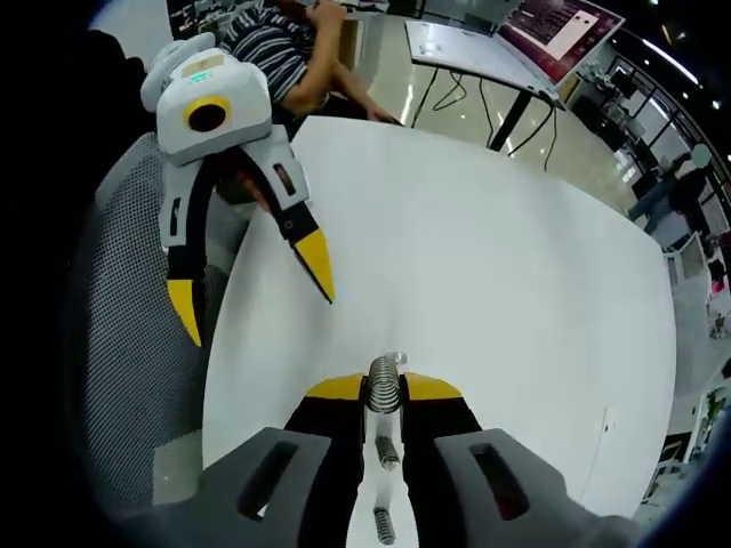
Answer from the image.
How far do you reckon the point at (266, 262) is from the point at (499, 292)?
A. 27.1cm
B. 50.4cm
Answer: A.
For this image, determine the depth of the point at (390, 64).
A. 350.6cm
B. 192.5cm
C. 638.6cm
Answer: B.
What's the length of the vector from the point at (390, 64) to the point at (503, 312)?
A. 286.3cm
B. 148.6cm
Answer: A.
